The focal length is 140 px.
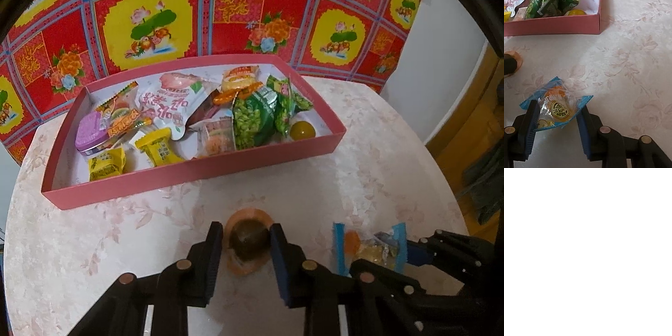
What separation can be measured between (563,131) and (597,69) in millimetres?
74

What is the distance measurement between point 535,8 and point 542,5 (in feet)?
0.053

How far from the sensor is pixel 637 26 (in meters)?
0.180

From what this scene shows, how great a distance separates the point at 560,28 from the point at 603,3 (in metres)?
0.102

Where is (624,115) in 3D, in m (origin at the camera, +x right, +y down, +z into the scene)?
(0.035, 0.030, 0.128)

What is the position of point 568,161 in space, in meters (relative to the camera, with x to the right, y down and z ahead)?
(-0.014, 0.070, 0.110)

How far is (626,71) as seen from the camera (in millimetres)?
148

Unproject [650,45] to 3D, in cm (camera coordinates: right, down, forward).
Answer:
(8.2, -4.6, 16.3)

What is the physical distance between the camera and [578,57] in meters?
0.159

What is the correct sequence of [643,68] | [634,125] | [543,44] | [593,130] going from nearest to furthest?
[593,130]
[634,125]
[643,68]
[543,44]

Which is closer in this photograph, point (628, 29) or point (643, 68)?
point (643, 68)

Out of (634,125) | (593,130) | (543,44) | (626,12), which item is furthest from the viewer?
(626,12)

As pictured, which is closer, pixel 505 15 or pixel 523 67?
pixel 523 67

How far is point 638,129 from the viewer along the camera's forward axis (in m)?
0.121

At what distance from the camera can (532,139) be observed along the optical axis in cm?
8.1

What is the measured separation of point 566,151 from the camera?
0.376 ft

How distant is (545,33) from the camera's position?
0.579 feet

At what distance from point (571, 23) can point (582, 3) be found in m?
0.080

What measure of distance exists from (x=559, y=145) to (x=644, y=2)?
253 mm

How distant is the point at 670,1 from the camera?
21.0 cm

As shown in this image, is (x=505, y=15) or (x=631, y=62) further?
(x=505, y=15)

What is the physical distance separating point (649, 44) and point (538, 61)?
0.468 feet

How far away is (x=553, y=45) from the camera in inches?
6.64
